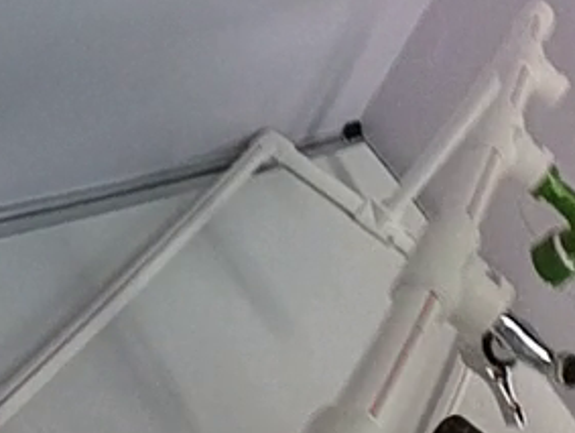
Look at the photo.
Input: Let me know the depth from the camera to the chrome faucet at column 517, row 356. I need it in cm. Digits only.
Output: 38.0
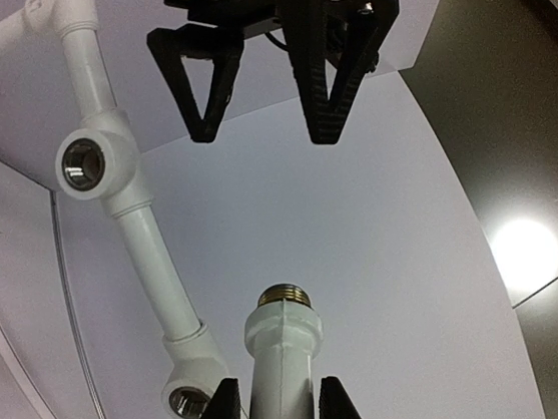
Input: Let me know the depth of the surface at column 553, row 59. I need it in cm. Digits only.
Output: 91.5
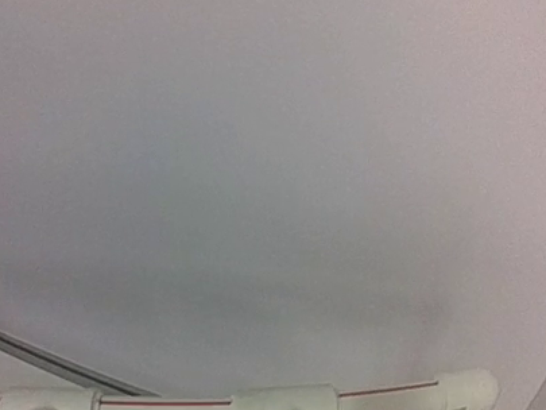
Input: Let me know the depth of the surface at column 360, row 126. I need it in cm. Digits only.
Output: 44.2
